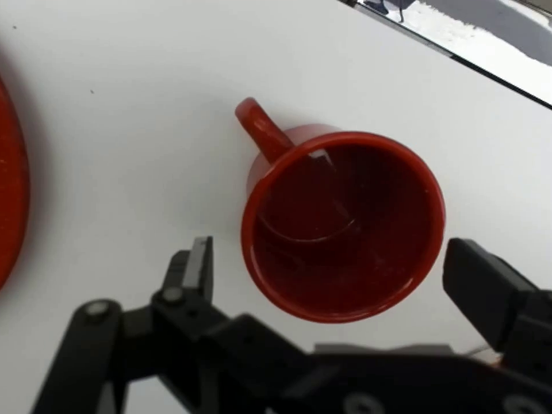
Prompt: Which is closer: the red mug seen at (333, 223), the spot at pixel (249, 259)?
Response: That's the spot at pixel (249, 259).

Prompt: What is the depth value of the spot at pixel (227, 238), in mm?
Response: I'd say 275 mm.

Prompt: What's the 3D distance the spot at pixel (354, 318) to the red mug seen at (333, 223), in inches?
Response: About 3 in.

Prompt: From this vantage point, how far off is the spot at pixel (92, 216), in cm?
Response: 26 cm or so.

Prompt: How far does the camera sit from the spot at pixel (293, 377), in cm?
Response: It's 8 cm away.

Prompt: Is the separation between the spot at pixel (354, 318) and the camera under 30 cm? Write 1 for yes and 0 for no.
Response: 1

